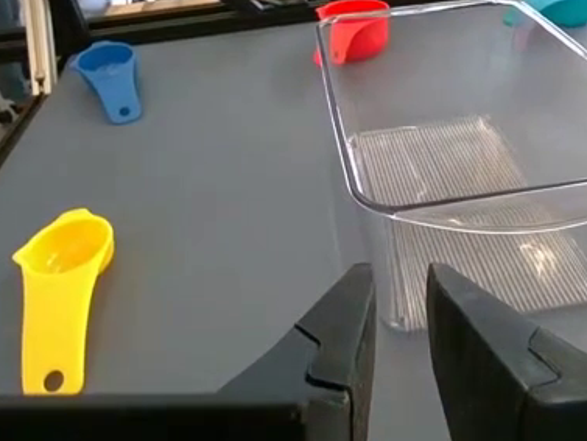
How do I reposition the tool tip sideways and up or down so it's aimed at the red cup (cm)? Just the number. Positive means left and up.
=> (1.4, 4.2)
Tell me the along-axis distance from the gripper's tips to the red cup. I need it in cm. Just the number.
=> 32.0
